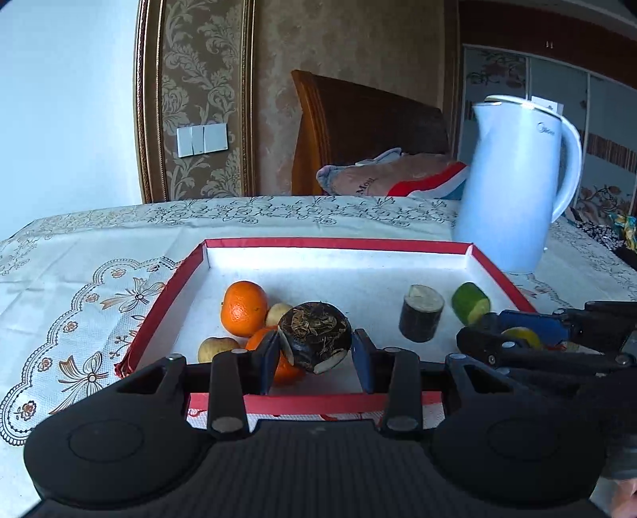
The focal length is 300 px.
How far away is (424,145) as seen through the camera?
193.6cm

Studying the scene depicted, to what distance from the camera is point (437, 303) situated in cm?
22.3

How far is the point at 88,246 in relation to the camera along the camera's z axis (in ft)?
1.200

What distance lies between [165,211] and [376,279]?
407 mm

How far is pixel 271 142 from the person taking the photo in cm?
109.3

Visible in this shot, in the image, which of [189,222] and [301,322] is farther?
[189,222]

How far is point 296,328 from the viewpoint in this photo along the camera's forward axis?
0.492 ft

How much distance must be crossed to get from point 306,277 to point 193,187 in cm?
71.1

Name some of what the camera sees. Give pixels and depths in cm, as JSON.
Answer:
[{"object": "wooden headboard", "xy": [358, 131], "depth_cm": 130.4}, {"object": "patterned tablecloth", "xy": [80, 279], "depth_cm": 28.8}, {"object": "red-rimmed white tray", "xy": [331, 244], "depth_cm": 32.3}]

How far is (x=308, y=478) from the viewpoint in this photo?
0.044 meters

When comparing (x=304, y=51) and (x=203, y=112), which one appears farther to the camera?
(x=304, y=51)

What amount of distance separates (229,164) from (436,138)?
1881 mm

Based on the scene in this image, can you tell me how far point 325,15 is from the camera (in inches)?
39.99

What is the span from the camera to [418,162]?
4.755 ft

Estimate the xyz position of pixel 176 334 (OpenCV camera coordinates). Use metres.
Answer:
(-0.116, 0.058, 0.226)

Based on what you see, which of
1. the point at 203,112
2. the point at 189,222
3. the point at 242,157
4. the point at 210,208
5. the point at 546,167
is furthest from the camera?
the point at 242,157

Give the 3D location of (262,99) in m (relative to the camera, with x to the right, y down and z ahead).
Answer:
(-0.196, -0.621, 0.986)

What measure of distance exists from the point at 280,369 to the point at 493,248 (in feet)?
1.062
